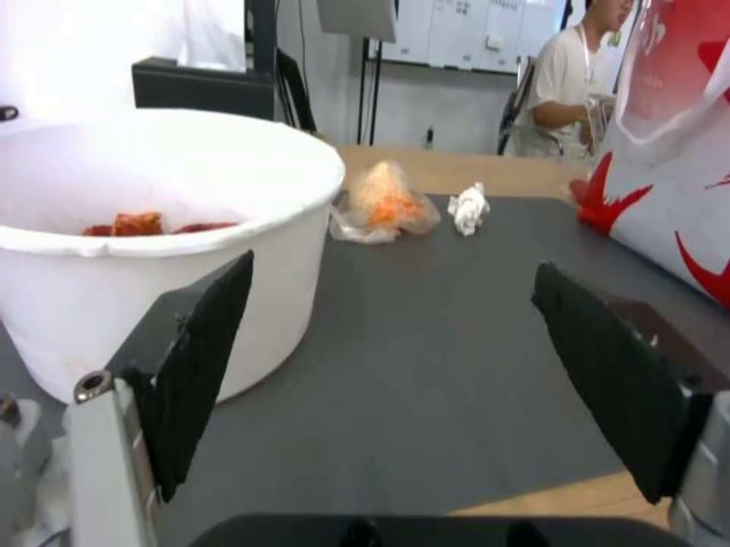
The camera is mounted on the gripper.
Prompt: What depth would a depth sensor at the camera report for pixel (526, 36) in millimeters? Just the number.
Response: 3039

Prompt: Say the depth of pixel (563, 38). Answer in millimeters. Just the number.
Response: 1962

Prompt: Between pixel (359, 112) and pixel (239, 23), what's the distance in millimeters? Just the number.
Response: 2243

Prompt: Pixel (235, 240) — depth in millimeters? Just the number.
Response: 166

